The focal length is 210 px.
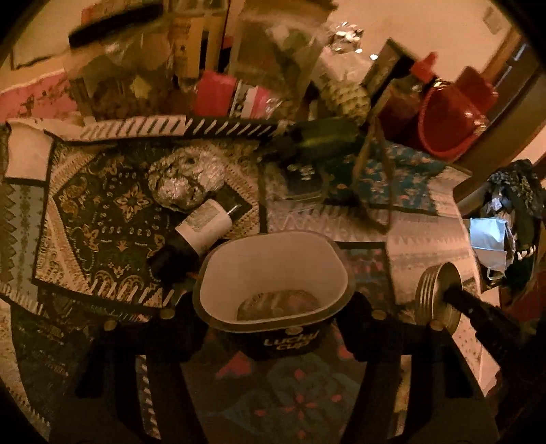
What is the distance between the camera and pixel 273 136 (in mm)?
191

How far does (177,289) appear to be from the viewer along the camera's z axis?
0.137 metres

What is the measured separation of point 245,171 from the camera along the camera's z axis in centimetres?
19.3

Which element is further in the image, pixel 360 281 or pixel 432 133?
pixel 432 133

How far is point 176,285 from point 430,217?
0.317 metres

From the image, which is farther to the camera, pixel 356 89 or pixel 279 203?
pixel 356 89

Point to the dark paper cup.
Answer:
(273,294)

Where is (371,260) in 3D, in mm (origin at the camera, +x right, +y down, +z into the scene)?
(94, 38, 182)

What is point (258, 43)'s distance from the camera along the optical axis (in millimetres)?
205

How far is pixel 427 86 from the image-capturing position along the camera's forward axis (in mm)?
187

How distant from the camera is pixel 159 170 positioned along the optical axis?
0.149 metres

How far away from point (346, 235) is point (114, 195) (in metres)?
0.221

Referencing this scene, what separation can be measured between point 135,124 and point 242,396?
226mm

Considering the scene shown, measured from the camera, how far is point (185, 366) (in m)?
0.111

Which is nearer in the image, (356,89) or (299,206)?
(299,206)

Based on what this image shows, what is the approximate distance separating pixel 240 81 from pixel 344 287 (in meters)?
0.181

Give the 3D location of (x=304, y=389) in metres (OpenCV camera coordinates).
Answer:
(0.024, 0.129, 0.120)

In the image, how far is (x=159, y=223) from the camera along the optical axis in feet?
0.507
